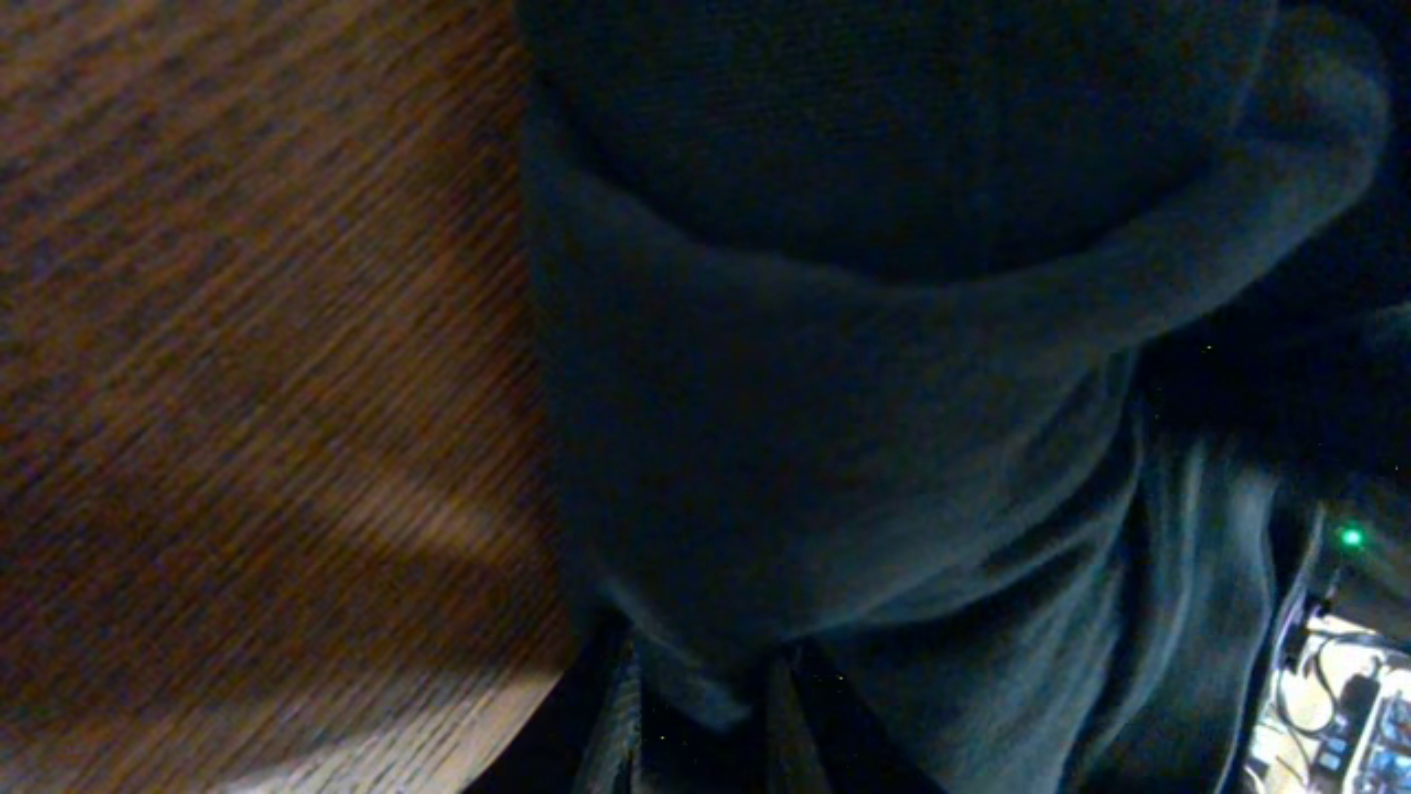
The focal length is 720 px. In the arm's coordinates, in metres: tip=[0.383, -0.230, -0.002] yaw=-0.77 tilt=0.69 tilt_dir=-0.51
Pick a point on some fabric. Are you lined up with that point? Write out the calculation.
Fabric: at (889, 208)
Going straight down, the gripper lands at: (700, 651)
Offset right in the image ≈ 0.013 m
Offset up in the image ≈ 0.057 m
Image right, in the arm's axes = (cos(yaw), sin(yaw)) = (cos(-0.77), sin(-0.77)) = (0.718, -0.696)
Image up, in the arm's axes = (-sin(yaw), cos(yaw)) = (0.696, 0.718)
Move = offset right * image right + offset up * image up = 0.013 * (0.718, -0.696) + 0.057 * (0.696, 0.718) = (0.049, 0.032) m
Goal = tip + move = (0.383, -0.230) + (0.049, 0.032) = (0.432, -0.198) m
Distance to move = sqrt(0.049^2 + 0.032^2) = 0.059 m
Lined up (within 0.02 m)? 0.059 >= 0.02, so no
